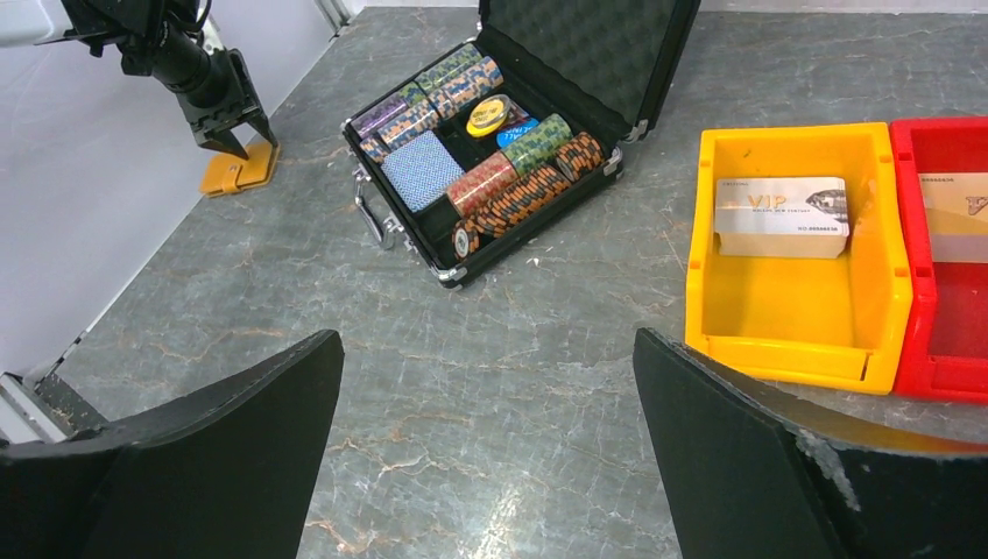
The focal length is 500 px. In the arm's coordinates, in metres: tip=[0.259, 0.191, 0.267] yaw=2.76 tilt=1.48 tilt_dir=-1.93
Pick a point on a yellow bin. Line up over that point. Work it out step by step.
Yellow bin: pixel (797, 320)
Going straight down, the gripper lands at: (603, 498)
Error right in the image ≈ 0.157 m
Error up in the image ≈ 0.111 m
Image right, in the arm's axes = (cos(yaw), sin(yaw)) = (cos(2.76), sin(2.76)) = (-0.928, 0.372)
Image up, in the arm's axes = (-sin(yaw), cos(yaw)) = (-0.372, -0.928)
Move = error right × image right + error up × image up = 0.157 × (-0.928, 0.372) + 0.111 × (-0.372, -0.928) = (-0.187, -0.045) m
Goal = tip + move = (0.259, 0.191) + (-0.187, -0.045) = (0.072, 0.146) m
Length of the move = √((-0.187)² + (-0.045)²) = 0.192 m
Already lined up (within 0.02 m)? 0.192 ≥ 0.02, so no
